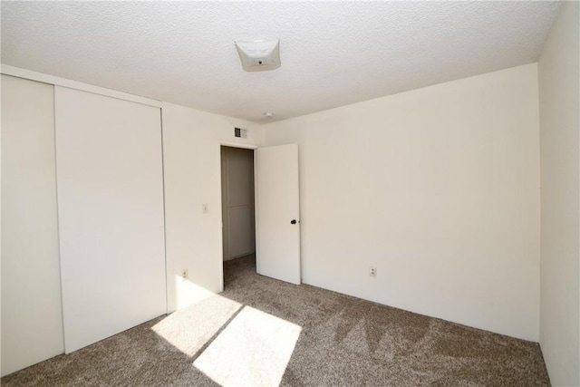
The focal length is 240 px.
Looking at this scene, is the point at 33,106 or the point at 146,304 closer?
the point at 33,106

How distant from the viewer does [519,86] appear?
201 centimetres

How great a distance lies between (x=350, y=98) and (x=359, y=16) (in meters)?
1.37

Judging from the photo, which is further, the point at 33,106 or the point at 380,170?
the point at 380,170

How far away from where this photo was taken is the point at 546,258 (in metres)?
1.76

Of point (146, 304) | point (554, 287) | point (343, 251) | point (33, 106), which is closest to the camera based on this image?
point (554, 287)

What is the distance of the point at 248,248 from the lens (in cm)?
503

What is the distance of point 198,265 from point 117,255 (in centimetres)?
88

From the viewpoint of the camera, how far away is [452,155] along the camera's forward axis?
91.2 inches

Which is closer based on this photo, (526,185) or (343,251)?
(526,185)

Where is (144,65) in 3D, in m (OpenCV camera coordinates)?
(-1.11, -0.98, 1.87)

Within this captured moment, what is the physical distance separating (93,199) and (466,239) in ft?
11.3

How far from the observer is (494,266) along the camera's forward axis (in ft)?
7.09

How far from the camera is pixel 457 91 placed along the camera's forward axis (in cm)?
227

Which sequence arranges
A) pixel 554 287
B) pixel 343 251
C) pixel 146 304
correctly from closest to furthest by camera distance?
pixel 554 287 → pixel 146 304 → pixel 343 251

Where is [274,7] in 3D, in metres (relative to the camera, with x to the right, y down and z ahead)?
(-0.08, -0.97, 1.28)

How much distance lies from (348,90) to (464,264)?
6.59 feet

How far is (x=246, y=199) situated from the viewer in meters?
5.02

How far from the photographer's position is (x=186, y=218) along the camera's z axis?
289cm

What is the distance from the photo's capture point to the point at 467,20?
1423 millimetres

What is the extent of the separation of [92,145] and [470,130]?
3433mm

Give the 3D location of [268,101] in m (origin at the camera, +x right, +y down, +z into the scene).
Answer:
(-0.24, -1.03, 2.76)

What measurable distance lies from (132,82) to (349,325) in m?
3.01
